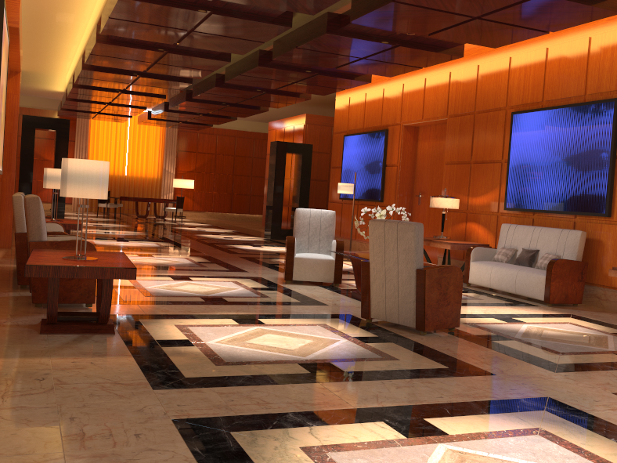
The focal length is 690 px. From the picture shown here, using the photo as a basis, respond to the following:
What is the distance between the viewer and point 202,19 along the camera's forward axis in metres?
8.93

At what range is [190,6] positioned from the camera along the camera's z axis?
8414mm

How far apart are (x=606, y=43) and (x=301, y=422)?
7.22 meters

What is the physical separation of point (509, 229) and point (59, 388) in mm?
7422

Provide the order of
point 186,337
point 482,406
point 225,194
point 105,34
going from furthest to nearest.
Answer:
point 225,194
point 105,34
point 186,337
point 482,406

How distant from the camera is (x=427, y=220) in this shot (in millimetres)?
13012

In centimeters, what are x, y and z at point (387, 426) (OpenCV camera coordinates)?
(39, 97, 345)

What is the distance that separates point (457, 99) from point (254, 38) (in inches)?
150

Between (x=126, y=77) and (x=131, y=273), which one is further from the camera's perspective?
(x=126, y=77)

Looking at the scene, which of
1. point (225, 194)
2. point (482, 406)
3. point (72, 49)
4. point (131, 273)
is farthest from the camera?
point (225, 194)

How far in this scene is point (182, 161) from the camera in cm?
2820

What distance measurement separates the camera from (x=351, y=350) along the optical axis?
515 centimetres

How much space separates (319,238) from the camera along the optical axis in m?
9.23

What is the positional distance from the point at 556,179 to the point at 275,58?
469 cm

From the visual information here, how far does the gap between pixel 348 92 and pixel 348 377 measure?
1202 centimetres

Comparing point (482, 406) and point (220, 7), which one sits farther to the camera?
point (220, 7)

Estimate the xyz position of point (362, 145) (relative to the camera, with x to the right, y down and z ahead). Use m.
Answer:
(1.16, -1.83, 14.70)

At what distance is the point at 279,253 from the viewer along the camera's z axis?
1349 centimetres

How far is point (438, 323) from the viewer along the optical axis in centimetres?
600

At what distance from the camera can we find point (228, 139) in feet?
94.6

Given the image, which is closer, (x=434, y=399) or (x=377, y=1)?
(x=434, y=399)

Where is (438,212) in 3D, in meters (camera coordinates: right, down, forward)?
(2.37, -0.34, 12.67)

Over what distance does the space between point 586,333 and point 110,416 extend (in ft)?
16.0
